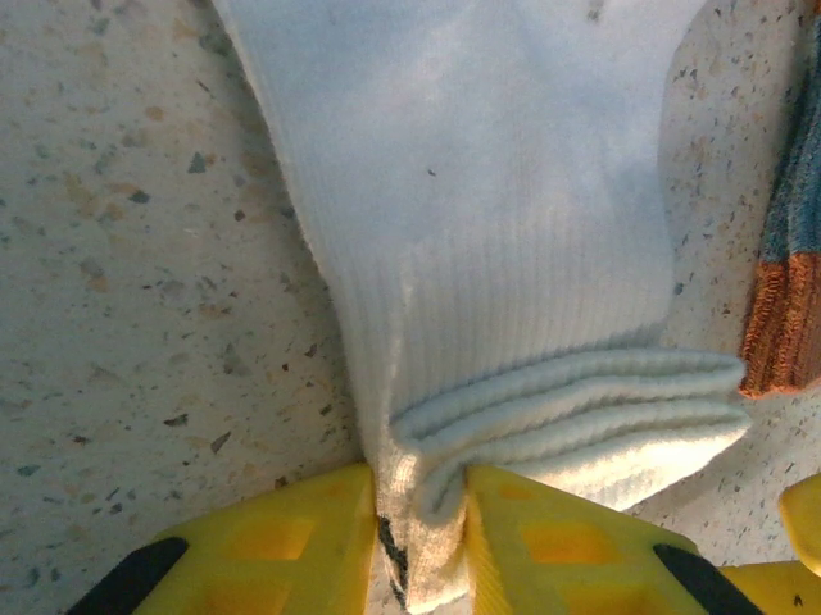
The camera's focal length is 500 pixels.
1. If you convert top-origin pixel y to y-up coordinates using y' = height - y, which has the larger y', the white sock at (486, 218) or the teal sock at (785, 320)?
the white sock
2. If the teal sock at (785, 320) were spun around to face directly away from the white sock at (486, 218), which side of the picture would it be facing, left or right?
right
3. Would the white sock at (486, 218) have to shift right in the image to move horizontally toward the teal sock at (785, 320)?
yes
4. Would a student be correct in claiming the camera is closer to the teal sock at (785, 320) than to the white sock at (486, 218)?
no
